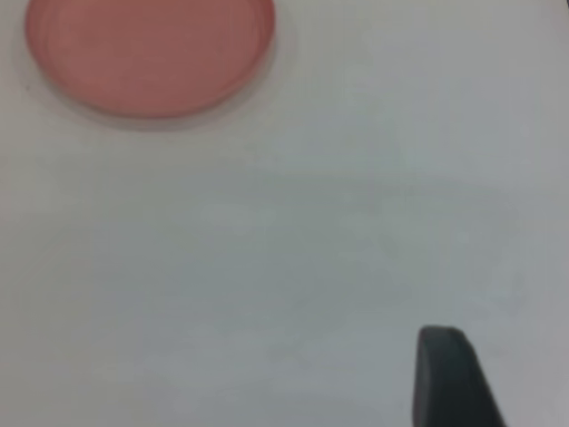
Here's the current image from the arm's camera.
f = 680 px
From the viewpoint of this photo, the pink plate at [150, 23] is 57.8 cm away.
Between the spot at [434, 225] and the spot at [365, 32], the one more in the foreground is the spot at [434, 225].
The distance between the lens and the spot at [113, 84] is 54.4 cm.
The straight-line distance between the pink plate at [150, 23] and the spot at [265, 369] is 31.5 cm.
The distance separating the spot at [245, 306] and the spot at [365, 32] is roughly 27.5 cm.
